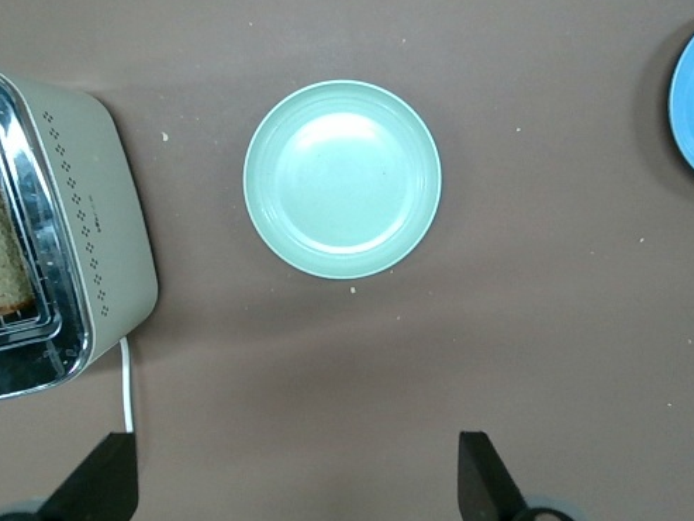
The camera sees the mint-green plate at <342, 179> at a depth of 0.559 metres.
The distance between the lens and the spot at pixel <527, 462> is 0.628 metres.
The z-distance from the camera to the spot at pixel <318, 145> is 0.551 metres.
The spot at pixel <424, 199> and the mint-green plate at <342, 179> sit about 0.086 metres from each other.
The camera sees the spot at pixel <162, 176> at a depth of 0.561 metres.
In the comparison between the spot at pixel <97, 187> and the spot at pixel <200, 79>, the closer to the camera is the spot at pixel <97, 187>.
